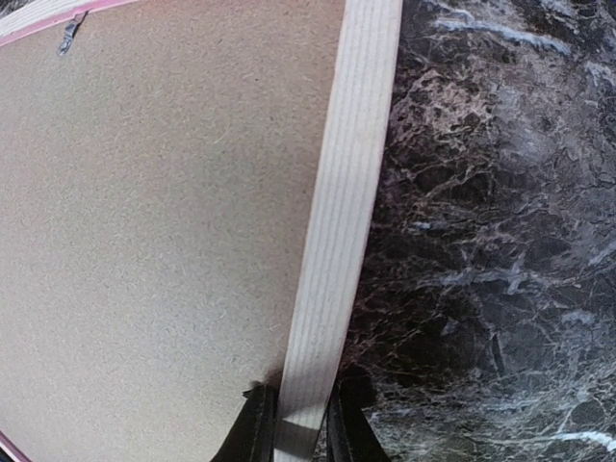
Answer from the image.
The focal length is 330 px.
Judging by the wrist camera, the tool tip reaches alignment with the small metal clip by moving up.
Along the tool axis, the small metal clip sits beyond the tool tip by seven centimetres.
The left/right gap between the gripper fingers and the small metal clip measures ten centimetres to the left.
